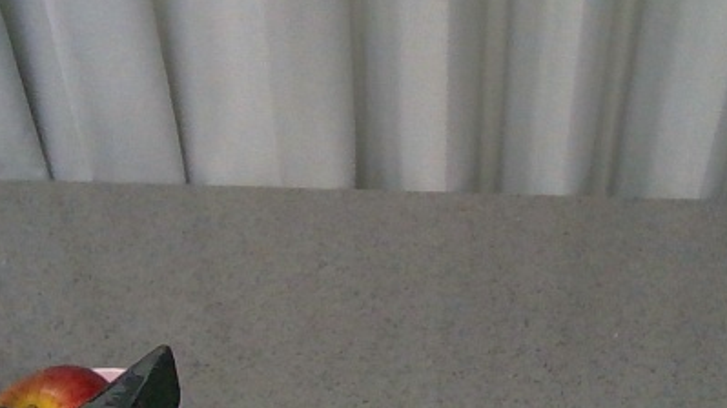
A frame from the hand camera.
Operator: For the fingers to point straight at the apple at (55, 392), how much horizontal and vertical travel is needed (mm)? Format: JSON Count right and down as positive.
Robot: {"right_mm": -181, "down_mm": 192}
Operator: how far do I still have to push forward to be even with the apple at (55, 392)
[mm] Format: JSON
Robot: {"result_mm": 186}
